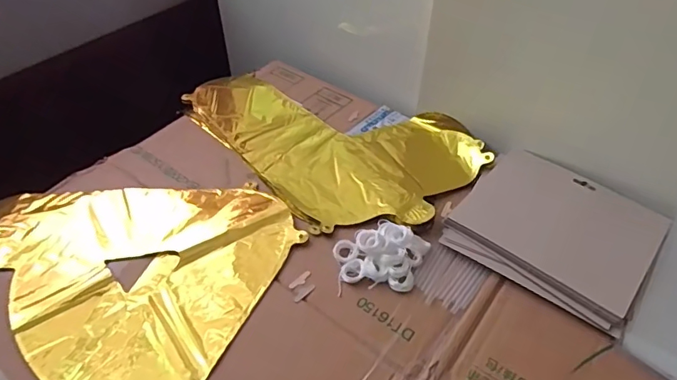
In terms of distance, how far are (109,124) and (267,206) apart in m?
0.586

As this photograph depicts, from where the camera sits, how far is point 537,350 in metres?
0.469

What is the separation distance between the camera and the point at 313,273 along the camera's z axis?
20.53 inches

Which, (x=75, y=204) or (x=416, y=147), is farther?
(x=416, y=147)

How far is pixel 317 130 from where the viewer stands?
0.685 meters

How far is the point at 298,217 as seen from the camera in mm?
569

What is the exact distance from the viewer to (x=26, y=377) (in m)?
0.438

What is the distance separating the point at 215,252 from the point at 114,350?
0.441 feet

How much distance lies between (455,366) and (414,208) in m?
0.182

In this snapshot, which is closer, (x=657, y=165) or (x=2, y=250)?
(x=2, y=250)

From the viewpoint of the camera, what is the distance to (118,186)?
2.010 feet

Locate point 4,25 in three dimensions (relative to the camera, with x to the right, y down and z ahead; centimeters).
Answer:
(-55.1, -27.0, 81.4)

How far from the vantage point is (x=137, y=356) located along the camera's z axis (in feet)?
1.476

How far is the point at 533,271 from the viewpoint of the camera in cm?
51.5

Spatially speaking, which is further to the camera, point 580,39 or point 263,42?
point 263,42

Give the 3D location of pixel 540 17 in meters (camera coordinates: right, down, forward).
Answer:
(0.266, -0.227, 0.650)

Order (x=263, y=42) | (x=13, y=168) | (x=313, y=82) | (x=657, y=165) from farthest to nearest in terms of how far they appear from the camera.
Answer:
(x=263, y=42), (x=13, y=168), (x=313, y=82), (x=657, y=165)

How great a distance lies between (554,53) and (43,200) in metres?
0.676

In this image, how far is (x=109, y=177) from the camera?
0.626 meters

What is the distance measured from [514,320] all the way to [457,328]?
0.193ft

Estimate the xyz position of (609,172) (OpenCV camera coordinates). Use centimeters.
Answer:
(35.9, -2.3, 65.5)

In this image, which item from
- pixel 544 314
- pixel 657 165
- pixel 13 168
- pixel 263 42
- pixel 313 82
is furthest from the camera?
pixel 263 42

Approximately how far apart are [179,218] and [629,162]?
57.6 centimetres
